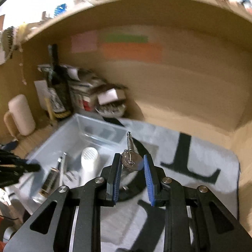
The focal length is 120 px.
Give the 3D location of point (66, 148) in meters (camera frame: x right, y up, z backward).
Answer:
(-0.163, -0.061, -0.294)

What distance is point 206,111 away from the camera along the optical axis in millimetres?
331

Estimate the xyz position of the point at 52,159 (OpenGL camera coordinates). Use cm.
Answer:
(-18.4, -8.2, -25.0)

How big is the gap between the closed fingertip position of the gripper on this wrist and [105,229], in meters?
0.160

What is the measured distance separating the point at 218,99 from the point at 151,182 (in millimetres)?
367

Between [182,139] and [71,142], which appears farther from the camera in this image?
[182,139]

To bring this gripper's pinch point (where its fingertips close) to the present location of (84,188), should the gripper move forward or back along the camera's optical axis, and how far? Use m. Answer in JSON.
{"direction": "back", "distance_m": 0.059}

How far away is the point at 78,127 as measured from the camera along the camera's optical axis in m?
0.330

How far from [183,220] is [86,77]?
474 millimetres

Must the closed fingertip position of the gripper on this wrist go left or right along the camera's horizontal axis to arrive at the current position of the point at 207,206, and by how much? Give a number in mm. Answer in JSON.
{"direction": "right", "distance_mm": 41}

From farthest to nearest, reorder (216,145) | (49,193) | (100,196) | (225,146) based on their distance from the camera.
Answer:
(225,146)
(216,145)
(49,193)
(100,196)

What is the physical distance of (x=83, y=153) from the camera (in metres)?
0.257

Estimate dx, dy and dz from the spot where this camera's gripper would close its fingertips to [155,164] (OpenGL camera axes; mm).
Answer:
(65, -56, -151)

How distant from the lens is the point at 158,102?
400 millimetres

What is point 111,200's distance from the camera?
66mm

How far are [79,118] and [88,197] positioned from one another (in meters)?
0.283

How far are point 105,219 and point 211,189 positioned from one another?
0.251m

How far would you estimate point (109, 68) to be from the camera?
1.332 feet

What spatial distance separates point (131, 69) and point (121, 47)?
0.297 ft

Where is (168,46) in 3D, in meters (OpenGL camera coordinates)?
(0.122, 0.235, -0.279)

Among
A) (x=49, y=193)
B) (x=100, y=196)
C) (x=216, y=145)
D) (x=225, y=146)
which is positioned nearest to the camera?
(x=100, y=196)

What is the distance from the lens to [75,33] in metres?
0.358

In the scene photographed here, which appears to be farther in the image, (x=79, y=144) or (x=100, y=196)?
(x=79, y=144)

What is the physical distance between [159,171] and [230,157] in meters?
0.323

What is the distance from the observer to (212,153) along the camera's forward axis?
0.277 m

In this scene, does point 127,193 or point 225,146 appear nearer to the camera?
point 127,193

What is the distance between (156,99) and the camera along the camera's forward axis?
0.398 m
